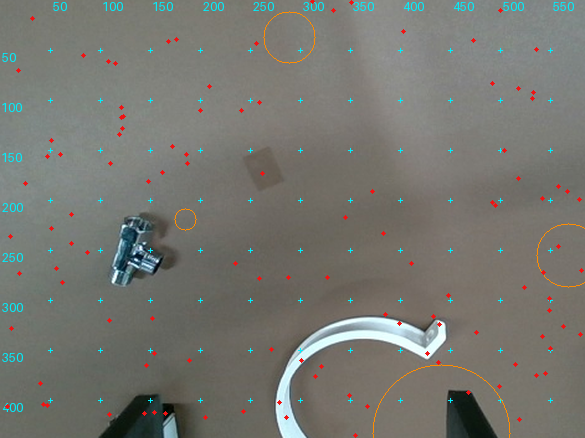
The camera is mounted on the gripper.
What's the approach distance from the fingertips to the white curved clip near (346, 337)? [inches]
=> Along the gripper's pointing direction, the white curved clip near (346, 337) lies ahead of the fingertips by 9.0 inches.
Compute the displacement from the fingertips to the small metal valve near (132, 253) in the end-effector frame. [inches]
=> The hand-frame displacement from the fingertips to the small metal valve near (132, 253) is 6.4 inches to the left, 0.5 inches up and 9.4 inches forward.
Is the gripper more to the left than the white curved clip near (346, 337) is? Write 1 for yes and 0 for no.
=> 1
